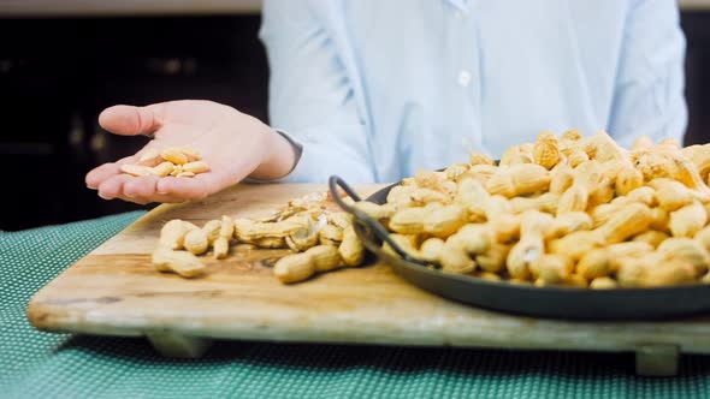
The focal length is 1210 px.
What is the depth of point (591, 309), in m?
0.752
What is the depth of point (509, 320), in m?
0.773
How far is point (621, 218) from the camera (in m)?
0.810
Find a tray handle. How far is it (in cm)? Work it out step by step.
Pixel: (366, 218)
Endpoints: (329, 180), (430, 264)
Span in the image = √((430 − 329)² + (264 − 180)²) = 131 px
Physical span ≈ 9.0 cm
Distance from the camera = focal length × physical span / span in the image = 1210 × 9.0 / 131 = 83.1 cm
